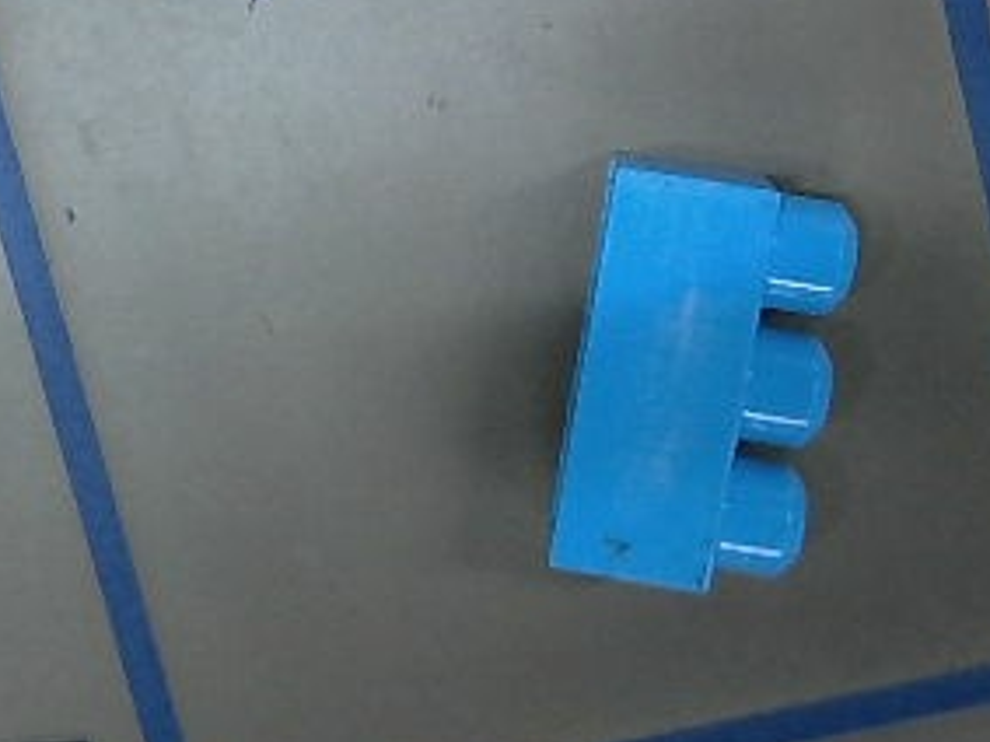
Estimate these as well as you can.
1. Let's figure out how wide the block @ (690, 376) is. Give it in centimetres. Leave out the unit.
5.8
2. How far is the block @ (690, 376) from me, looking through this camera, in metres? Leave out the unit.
0.369
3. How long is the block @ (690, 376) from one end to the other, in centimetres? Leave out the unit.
9.6
